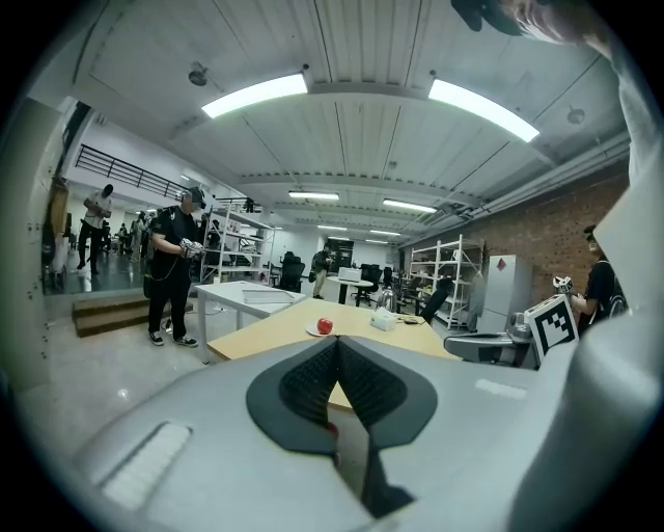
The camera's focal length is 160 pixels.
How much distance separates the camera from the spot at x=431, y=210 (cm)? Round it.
299 centimetres
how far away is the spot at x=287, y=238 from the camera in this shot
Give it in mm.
5664 millimetres
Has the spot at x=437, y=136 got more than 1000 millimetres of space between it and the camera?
yes
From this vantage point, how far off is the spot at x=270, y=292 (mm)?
1242 millimetres
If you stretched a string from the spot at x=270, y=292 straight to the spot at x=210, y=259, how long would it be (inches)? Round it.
108 inches
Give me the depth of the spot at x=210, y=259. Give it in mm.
2900 millimetres
